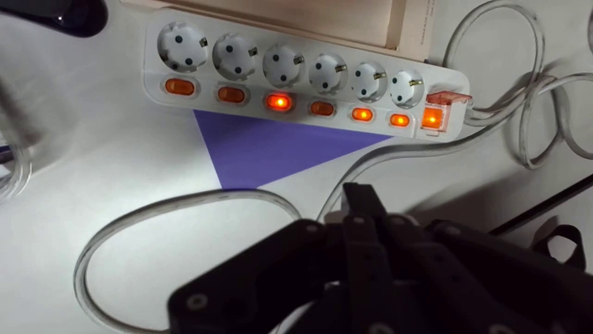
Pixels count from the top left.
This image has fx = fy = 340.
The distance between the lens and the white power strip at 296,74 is 317mm.
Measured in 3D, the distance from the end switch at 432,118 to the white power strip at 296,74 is 148mm.
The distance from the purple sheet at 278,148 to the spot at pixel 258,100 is 65mm.
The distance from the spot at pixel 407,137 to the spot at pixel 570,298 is 308mm.
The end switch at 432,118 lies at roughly 351mm from the camera.
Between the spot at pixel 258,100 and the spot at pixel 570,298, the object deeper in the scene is the spot at pixel 258,100.
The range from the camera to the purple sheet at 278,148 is 352mm.
